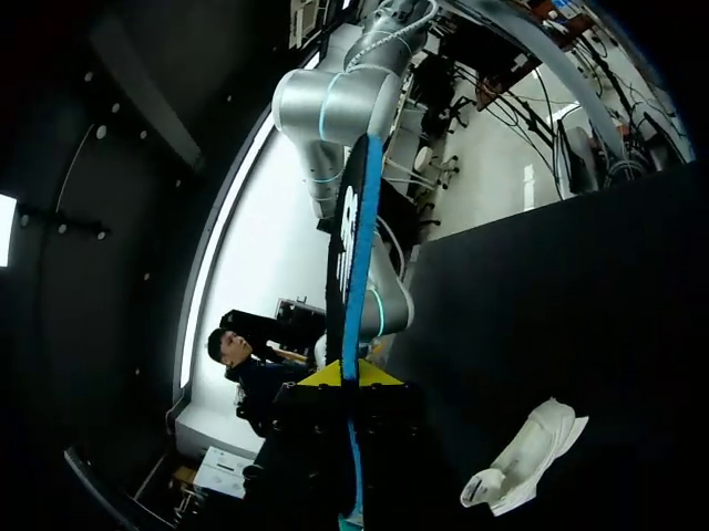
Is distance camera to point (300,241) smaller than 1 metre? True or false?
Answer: false
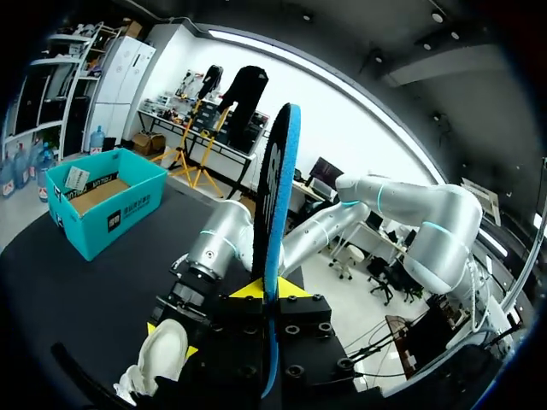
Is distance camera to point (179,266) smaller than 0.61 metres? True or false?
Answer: true
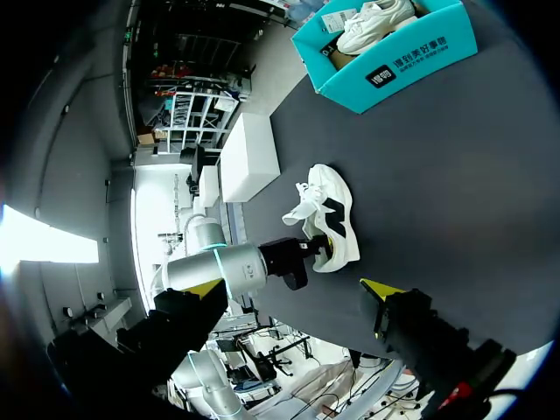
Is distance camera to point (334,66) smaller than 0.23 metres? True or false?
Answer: false
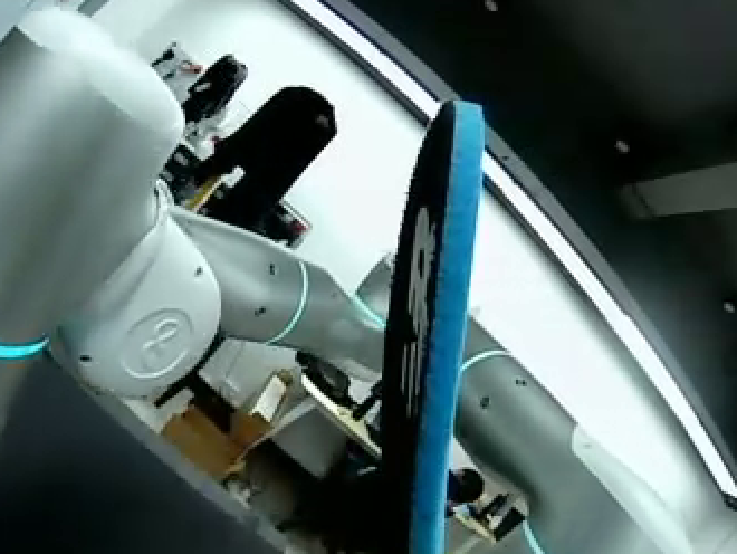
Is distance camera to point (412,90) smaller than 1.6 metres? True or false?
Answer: false
